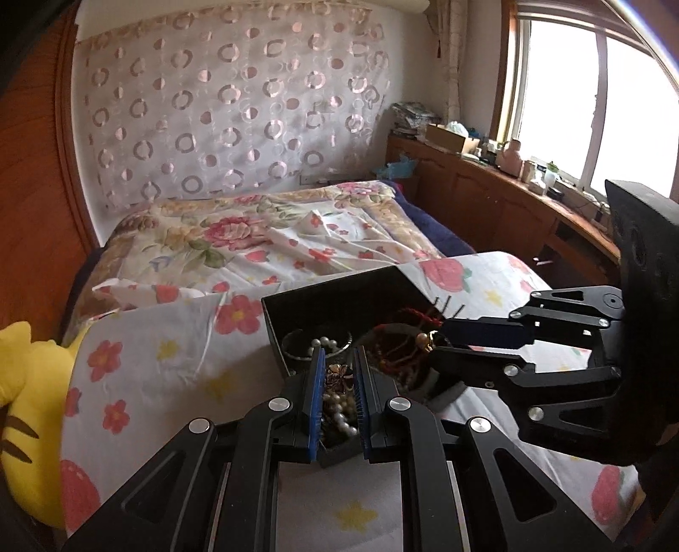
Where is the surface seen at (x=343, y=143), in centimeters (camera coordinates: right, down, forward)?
(3.8, -111.6, 179.3)

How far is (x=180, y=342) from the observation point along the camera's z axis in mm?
220

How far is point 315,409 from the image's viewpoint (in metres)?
0.079

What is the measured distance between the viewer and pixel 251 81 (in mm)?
1258

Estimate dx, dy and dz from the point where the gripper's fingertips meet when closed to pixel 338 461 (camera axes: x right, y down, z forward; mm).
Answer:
(0, 80, 17)

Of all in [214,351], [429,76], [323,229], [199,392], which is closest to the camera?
[199,392]

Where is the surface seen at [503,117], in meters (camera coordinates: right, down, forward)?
(1.174, -1.227, 1.289)

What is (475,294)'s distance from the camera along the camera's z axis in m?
0.309

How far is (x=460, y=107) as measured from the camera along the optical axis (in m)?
1.540

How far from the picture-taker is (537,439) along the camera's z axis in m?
0.070

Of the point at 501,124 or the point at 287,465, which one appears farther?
the point at 501,124

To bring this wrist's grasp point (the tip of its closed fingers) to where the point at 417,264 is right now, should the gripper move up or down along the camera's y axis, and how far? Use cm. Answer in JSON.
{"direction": "up", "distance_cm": 6.8}

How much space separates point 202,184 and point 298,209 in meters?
1.060

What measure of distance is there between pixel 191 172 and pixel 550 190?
2.315 metres

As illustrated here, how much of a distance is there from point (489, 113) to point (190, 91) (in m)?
2.076

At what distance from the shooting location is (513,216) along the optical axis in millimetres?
1135

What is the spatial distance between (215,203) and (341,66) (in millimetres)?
1369

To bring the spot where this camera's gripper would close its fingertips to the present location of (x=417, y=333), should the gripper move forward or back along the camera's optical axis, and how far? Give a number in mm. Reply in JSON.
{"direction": "forward", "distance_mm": 64}

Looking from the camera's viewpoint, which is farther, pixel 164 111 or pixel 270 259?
pixel 164 111

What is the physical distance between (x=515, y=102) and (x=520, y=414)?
2.167 m

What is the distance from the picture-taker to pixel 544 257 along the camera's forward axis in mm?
1008

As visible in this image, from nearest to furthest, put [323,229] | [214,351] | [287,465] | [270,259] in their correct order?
1. [287,465]
2. [214,351]
3. [270,259]
4. [323,229]

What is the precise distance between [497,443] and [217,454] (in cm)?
8.2

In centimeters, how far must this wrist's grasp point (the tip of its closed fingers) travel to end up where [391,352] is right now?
8.7

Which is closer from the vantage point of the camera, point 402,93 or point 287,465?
point 287,465

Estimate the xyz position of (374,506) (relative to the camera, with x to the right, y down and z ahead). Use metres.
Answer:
(0.024, 0.148, 0.131)

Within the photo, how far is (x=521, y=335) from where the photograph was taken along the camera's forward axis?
0.125 meters
